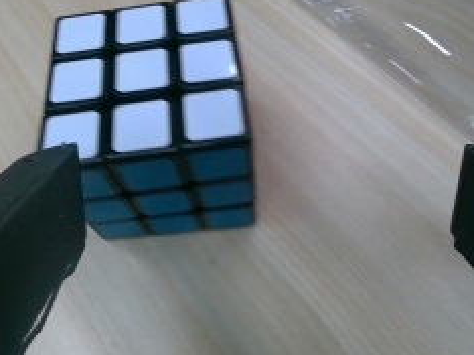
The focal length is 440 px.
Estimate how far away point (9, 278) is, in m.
0.065
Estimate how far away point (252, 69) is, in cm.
19.5
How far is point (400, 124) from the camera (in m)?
0.174
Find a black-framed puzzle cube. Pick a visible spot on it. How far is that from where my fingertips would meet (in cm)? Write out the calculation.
Where the fingertips would meet: at (263, 159), depth ≈ 11.2 cm
Black-framed puzzle cube: at (146, 100), depth ≈ 11.8 cm
Ahead = object depth − fingertip depth = 11.8 − 11.2 = 0.6 cm
Right of the fingertips ≈ -3.1 cm
Down from the fingertips ≈ -1.5 cm
Straight-line distance = √(ahead² + right² + down²) = √(0.6² + (-3.1)² + (-1.5)²) = 3.5 cm
